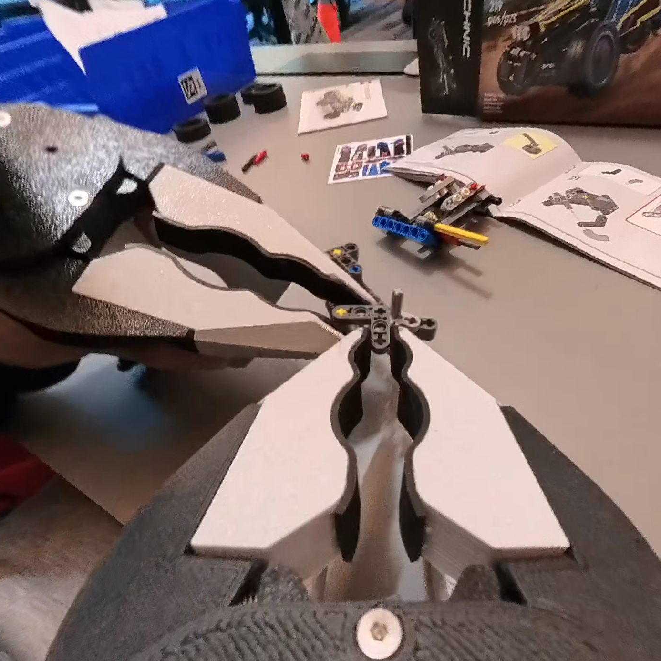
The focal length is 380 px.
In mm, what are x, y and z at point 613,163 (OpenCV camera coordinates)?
(217, -124, 278)

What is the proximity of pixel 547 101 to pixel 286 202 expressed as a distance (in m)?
0.253

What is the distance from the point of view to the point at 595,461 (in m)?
0.139

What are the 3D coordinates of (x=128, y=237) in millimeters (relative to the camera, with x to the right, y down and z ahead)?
(-80, -36, 175)

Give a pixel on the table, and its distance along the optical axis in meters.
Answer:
(580,366), 0.171 meters

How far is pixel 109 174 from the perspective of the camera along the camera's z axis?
0.162 m

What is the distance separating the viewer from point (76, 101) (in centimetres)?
66.2

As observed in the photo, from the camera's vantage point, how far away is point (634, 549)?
54 mm

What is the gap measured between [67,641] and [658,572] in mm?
87

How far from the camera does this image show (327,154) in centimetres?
41.8

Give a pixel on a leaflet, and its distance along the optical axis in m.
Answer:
(342, 106), 0.501 m

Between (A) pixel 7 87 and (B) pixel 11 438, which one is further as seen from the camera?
(A) pixel 7 87

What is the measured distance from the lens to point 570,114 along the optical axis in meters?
0.341

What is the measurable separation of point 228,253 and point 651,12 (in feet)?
1.163

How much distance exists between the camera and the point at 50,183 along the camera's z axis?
15.6cm

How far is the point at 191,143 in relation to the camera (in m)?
0.524

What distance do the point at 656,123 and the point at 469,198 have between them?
0.200 meters

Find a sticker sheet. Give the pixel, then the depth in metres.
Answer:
[369, 158], 0.388 metres

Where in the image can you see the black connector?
[381,326]

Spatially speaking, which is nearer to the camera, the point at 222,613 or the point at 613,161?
the point at 222,613

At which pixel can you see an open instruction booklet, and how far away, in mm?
[615, 205], 245 mm
